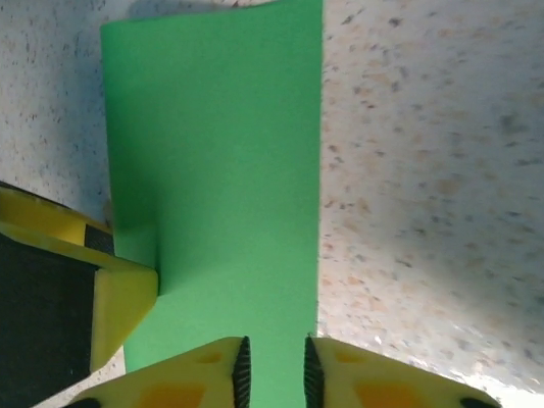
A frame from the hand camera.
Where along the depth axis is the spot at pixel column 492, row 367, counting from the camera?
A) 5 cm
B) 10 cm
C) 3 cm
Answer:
B) 10 cm
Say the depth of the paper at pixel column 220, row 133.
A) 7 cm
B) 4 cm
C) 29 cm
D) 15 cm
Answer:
D) 15 cm
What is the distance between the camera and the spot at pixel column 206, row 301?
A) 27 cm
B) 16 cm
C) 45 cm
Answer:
B) 16 cm
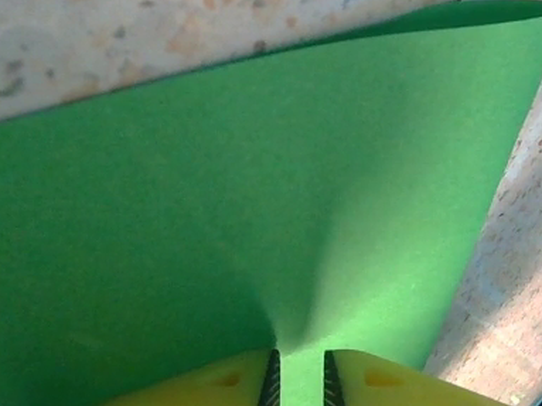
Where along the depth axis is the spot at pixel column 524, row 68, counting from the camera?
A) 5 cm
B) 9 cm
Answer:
B) 9 cm
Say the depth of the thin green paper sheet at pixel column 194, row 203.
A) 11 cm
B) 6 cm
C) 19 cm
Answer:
B) 6 cm
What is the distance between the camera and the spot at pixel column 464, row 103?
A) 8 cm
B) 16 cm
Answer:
A) 8 cm
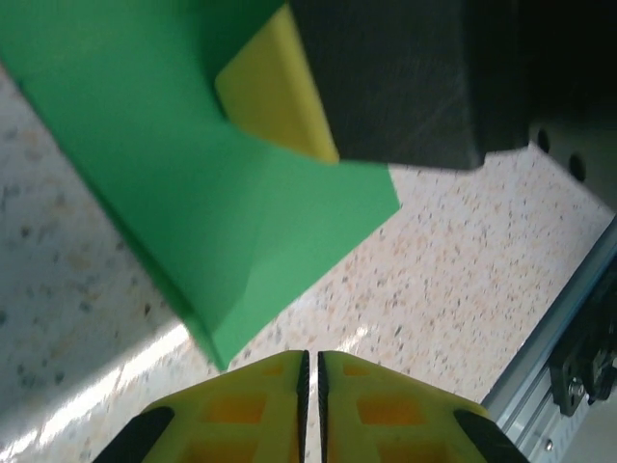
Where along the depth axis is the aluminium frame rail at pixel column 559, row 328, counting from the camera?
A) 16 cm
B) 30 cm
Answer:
B) 30 cm
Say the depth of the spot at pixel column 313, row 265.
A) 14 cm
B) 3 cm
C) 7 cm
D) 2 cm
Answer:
A) 14 cm
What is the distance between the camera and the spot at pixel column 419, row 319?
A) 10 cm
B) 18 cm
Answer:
B) 18 cm
